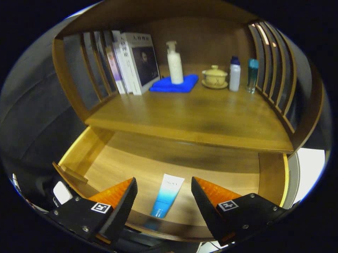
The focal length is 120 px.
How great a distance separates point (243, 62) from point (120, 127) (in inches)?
19.46

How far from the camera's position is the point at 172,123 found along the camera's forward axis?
0.229 metres

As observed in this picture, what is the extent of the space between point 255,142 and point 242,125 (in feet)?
0.175

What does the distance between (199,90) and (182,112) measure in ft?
0.487

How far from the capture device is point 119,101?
357mm

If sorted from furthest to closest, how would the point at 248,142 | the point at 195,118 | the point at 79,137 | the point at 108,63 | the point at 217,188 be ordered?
the point at 108,63, the point at 79,137, the point at 195,118, the point at 248,142, the point at 217,188

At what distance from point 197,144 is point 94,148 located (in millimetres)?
311

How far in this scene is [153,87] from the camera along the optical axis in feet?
1.247

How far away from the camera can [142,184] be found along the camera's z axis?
23.2 cm

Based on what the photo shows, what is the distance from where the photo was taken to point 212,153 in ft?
0.920

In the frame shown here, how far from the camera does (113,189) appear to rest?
0.100 metres

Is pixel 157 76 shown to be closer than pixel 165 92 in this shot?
No

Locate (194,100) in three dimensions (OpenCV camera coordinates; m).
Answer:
(0.068, -0.078, 0.293)

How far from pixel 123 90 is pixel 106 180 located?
36.2 centimetres

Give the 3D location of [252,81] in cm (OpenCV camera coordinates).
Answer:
(28.0, -17.7, 28.3)

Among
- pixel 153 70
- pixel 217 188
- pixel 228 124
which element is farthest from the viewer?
pixel 153 70

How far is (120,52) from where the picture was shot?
0.882ft

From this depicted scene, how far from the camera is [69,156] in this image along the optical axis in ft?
0.705

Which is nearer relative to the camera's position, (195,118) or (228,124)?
(228,124)

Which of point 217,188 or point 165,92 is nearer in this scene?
point 217,188

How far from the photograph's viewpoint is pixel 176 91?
1.133 feet

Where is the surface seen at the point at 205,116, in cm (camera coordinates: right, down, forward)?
(7.7, -2.4, 23.3)

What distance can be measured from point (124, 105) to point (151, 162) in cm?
20.9
